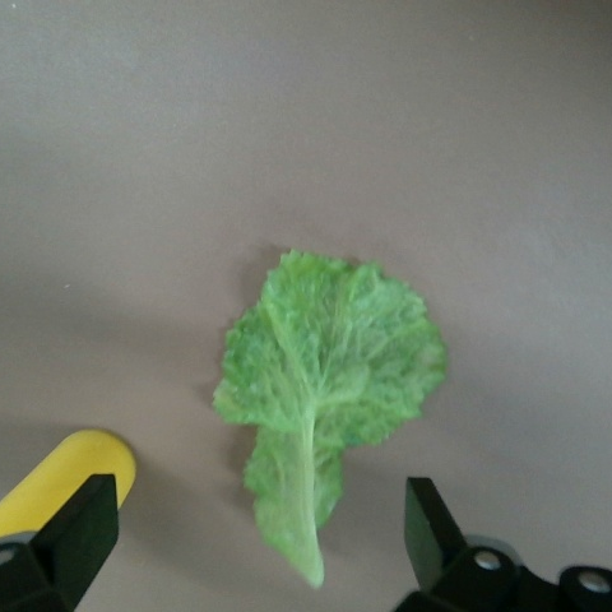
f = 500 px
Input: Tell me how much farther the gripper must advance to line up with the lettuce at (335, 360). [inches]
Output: Moving straight along its axis, the tool tip reaches the level of the lettuce at (335, 360) after 3.9 in.
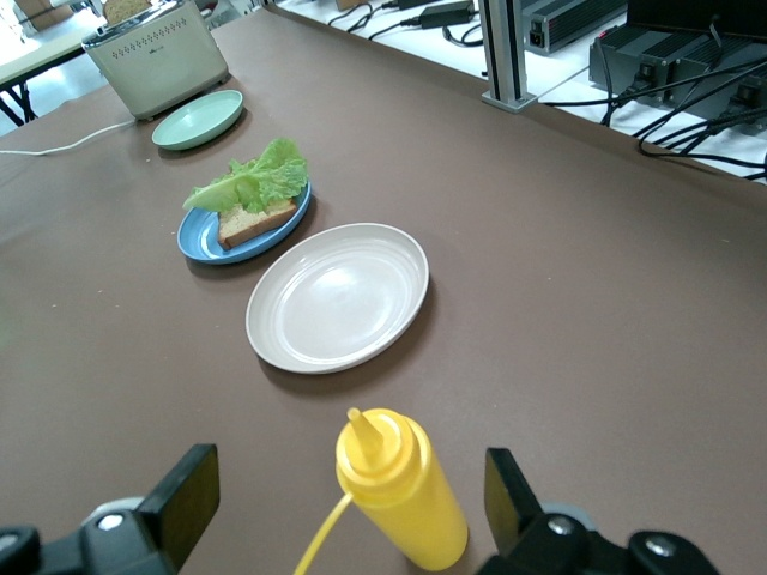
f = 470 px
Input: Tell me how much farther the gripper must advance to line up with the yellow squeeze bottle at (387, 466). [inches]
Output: Moving straight along its axis, the tool tip reaches the level of the yellow squeeze bottle at (387, 466) after 1.5 in.
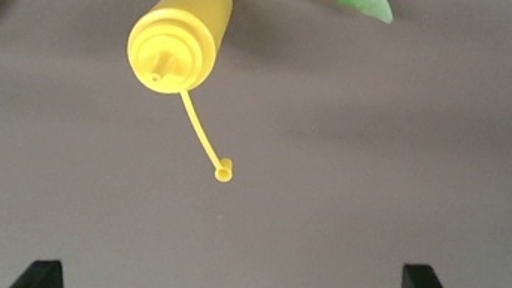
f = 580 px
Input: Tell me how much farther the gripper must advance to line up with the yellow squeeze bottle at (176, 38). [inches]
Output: Moving straight along its axis, the tool tip reaches the level of the yellow squeeze bottle at (176, 38) after 5.6 in.
